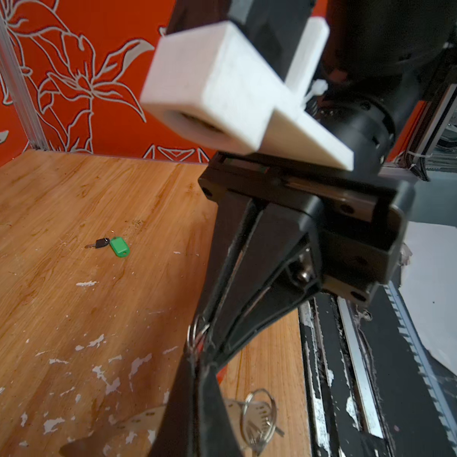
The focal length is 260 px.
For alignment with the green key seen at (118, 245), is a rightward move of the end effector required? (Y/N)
N

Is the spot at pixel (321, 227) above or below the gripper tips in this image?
above

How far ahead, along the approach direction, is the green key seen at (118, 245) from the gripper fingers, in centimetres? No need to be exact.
30

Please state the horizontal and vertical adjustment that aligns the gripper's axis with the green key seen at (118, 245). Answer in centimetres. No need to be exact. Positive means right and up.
(-12, -14)

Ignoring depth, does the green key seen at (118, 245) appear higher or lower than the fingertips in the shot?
higher

